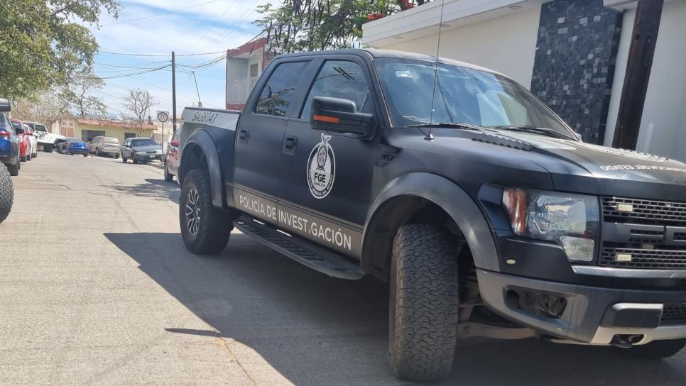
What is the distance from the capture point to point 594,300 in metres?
2.73

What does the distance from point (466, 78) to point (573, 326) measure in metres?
2.33

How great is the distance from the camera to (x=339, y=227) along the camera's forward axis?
418cm

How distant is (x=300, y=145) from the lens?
4723 mm

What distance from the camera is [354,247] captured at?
4043 mm

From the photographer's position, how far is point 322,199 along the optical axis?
436 centimetres

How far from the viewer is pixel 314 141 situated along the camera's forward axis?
4.55 metres

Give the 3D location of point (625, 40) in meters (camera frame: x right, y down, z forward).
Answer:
(4.07, -2.20, 8.55)

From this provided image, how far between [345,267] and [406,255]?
90 cm

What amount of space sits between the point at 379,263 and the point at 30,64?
68.6ft

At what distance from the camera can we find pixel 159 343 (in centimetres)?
384

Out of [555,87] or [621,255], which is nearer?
[621,255]

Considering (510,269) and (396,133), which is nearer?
(510,269)

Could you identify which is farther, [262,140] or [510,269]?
[262,140]

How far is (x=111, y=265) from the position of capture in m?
5.80

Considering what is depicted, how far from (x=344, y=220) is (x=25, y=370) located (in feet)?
6.91

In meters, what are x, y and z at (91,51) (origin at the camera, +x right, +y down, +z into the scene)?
(-11.13, -6.28, 26.39)

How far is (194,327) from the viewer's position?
418 cm

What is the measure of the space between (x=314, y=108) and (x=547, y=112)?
2.10 meters

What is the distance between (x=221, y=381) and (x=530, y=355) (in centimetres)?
214

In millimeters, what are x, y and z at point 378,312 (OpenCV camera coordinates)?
(298, 993, 4941)

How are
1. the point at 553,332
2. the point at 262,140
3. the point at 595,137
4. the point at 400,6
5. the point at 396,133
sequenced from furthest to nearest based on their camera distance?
the point at 400,6 → the point at 595,137 → the point at 262,140 → the point at 396,133 → the point at 553,332

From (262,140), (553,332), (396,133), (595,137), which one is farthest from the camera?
(595,137)
